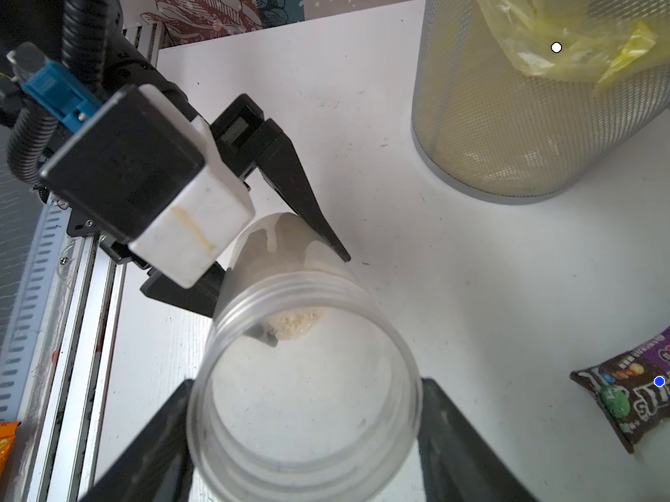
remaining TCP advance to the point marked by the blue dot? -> 0.117 m
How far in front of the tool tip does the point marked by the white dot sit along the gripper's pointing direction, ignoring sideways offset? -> 0.158 m
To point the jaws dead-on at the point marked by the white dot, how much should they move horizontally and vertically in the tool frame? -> right 0.152 m, up 0.085 m
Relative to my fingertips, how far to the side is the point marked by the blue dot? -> right 0.287 m
